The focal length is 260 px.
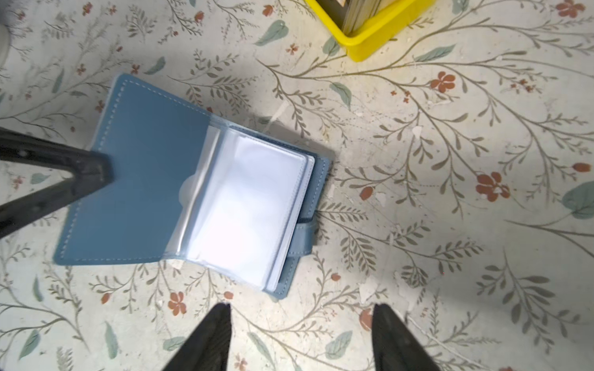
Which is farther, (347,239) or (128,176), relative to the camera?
(347,239)

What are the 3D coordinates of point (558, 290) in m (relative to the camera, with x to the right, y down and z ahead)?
(0.151, 0.056, 0.152)

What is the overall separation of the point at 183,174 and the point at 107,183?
49 mm

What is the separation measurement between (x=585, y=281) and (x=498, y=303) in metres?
0.047

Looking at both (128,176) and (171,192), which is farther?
(171,192)

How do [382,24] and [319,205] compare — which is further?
[319,205]

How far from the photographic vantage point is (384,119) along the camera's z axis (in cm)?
19.5

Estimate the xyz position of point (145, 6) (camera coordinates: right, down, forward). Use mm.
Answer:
(-168, -187, 289)

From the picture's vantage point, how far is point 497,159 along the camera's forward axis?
0.556 feet

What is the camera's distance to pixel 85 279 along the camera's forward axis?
0.259 meters

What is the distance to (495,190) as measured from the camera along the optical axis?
0.551 feet

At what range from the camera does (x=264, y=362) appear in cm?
19.8

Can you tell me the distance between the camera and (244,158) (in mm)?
193

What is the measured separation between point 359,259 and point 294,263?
0.047 meters

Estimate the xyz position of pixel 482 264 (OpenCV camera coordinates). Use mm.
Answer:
(116, 45, 165)

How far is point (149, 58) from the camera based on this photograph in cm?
27.6

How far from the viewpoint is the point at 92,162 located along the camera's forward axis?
135 millimetres

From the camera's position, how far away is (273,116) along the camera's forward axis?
0.223 meters

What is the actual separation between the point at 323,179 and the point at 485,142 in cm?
11.1

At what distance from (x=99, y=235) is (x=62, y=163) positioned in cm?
4.5

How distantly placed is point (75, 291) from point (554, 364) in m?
0.368
